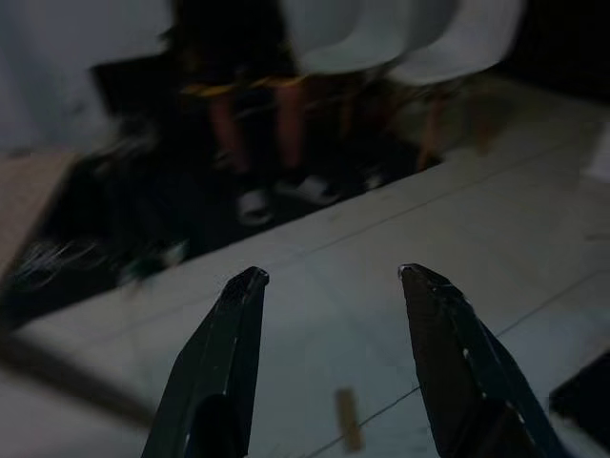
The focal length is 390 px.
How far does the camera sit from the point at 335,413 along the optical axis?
88.9 cm

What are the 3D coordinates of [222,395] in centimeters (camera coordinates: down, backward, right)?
(2.9, -6.7, -1.5)

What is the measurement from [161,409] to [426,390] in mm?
59

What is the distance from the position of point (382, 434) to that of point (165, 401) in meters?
0.91

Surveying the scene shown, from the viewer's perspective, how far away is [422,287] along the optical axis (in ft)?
0.32

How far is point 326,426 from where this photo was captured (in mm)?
872

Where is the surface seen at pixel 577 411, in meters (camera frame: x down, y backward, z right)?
(0.402, -0.861, 0.584)

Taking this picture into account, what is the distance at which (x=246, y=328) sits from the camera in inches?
3.37

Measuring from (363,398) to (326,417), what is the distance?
3.81 inches

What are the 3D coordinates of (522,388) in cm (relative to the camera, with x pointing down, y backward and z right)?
(2.8, -6.8, 3.7)

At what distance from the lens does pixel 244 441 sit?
0.08 m

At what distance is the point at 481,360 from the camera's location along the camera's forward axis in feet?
0.24

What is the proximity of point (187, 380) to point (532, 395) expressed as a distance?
0.200 ft

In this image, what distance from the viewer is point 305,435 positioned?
0.86m

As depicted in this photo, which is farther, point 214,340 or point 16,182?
point 16,182

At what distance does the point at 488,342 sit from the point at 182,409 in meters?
0.06

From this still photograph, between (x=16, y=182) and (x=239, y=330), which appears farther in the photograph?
(x=16, y=182)

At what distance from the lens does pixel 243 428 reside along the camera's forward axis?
76mm

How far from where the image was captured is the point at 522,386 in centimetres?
6.9

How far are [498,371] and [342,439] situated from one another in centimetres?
89.6
